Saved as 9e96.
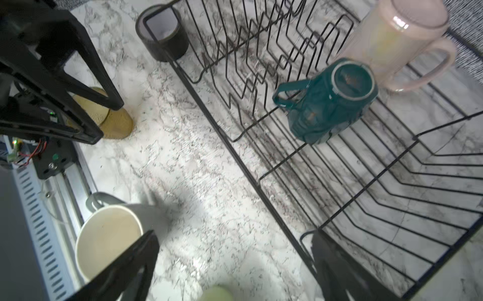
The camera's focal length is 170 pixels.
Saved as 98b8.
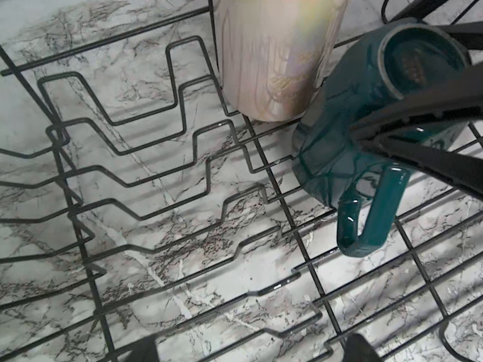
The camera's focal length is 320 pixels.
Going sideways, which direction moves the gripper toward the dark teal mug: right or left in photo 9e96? Right.
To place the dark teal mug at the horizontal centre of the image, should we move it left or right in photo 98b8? Left.
